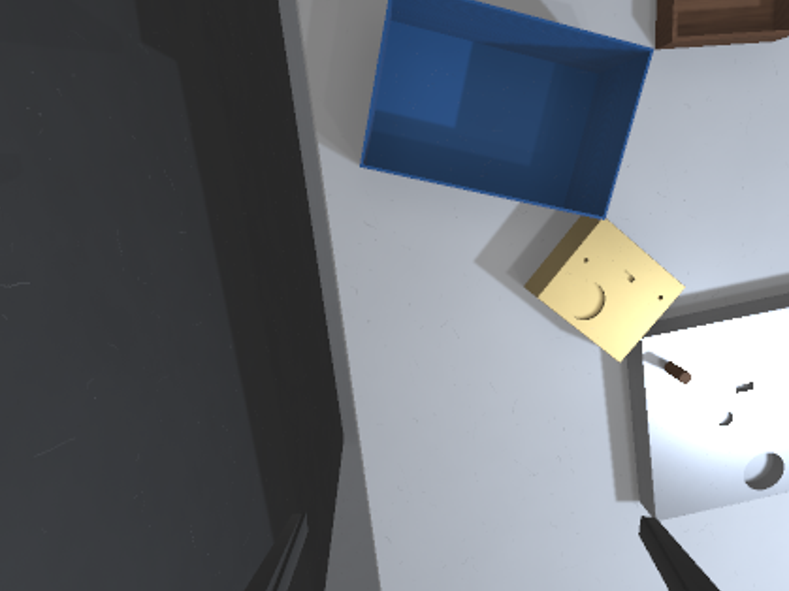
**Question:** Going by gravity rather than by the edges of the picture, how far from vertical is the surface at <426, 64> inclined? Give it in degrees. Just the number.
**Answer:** 90

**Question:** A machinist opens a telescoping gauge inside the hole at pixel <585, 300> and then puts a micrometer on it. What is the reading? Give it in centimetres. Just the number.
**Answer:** 3.4

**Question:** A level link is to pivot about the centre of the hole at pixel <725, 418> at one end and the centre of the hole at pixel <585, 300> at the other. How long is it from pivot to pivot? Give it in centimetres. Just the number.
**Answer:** 19.2

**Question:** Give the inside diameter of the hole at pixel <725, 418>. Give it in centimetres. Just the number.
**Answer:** 1.6

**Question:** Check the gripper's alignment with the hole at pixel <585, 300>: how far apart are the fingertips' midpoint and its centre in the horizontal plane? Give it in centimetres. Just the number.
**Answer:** 15.2

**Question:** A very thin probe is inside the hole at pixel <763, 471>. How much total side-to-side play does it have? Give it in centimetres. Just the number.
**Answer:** 4.2

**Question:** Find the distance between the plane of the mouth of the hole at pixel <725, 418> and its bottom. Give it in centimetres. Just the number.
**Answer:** 0.5

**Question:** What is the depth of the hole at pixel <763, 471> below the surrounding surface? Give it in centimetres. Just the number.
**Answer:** 1.5

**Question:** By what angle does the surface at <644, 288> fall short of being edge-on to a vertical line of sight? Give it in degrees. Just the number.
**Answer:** 90

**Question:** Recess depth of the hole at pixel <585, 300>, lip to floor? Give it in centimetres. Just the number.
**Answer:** 0.4

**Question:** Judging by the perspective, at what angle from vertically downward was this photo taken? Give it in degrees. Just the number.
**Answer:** 13

